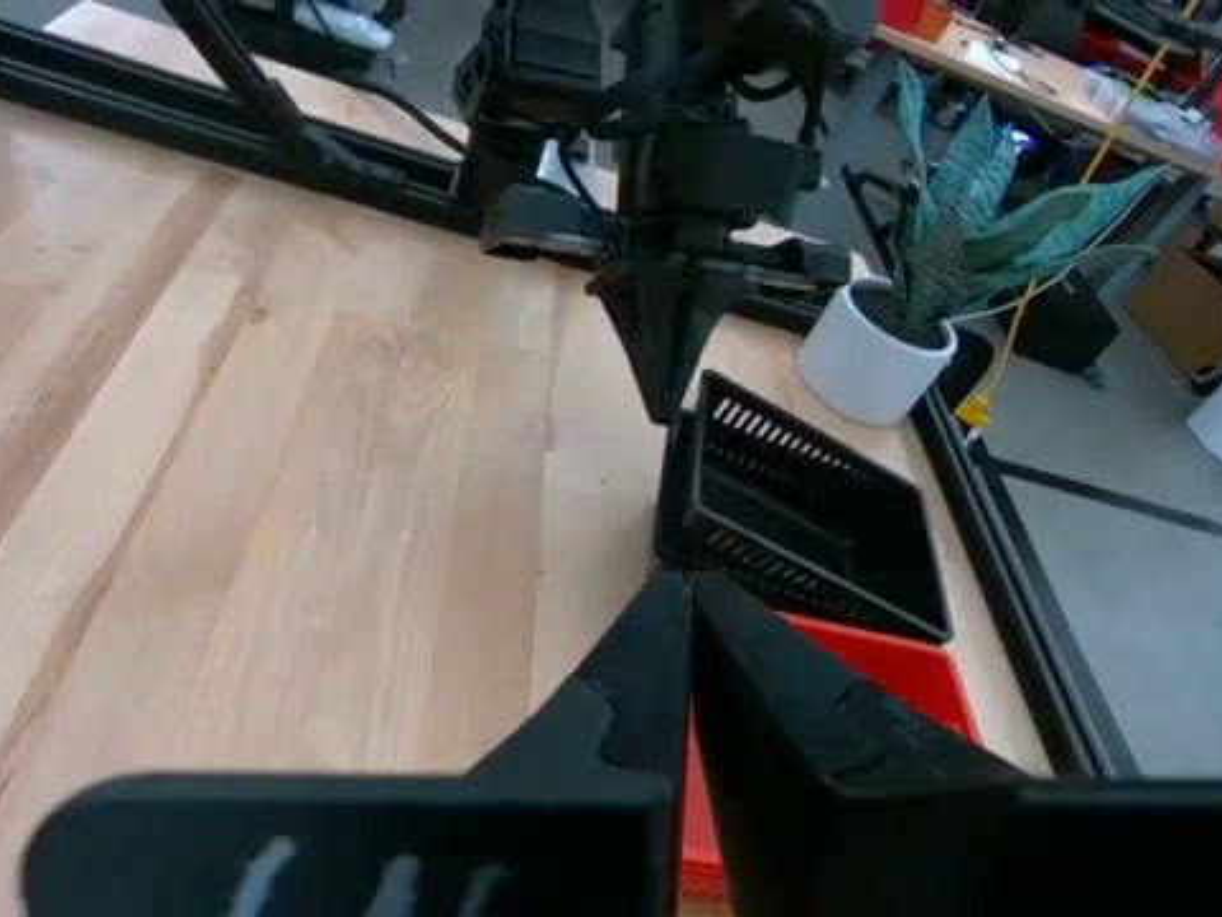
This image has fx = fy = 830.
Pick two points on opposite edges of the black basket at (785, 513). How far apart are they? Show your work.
Physical size ≈ 15.7 cm
Edge pixels: (666, 457), (942, 594)
Apparent size = √((942 - 666)² + (594 - 457)²) = 308 px
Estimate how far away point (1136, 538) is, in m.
2.28
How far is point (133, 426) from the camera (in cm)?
40.4
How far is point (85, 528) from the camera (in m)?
0.36
